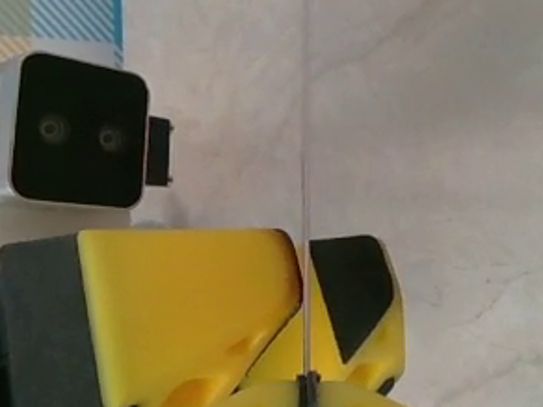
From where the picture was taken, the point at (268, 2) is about 48.9 centimetres away.
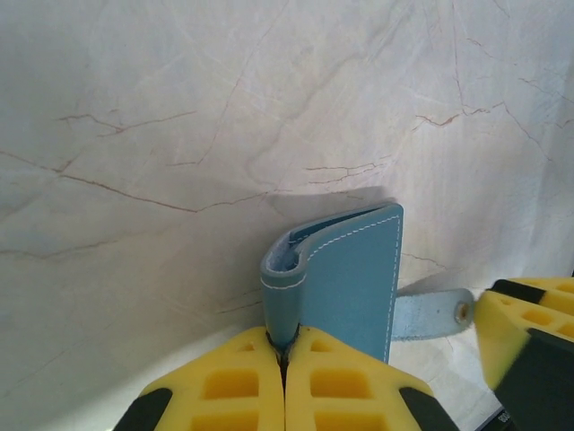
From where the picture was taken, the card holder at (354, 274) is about 11.8 centimetres away.
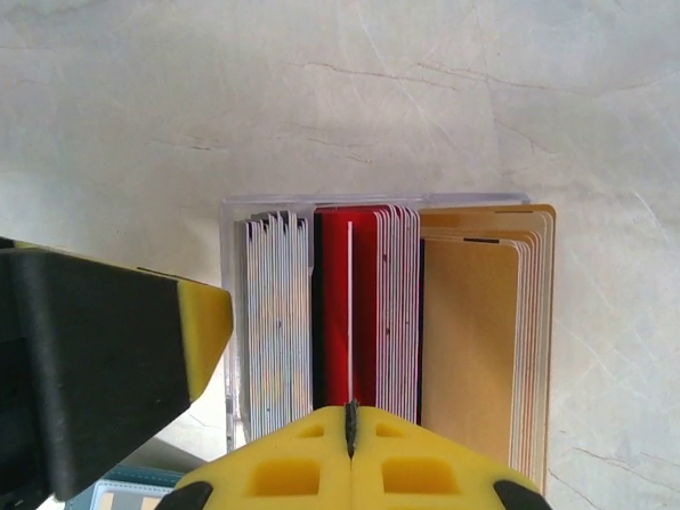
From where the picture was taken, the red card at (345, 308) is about 14.6 centimetres away.
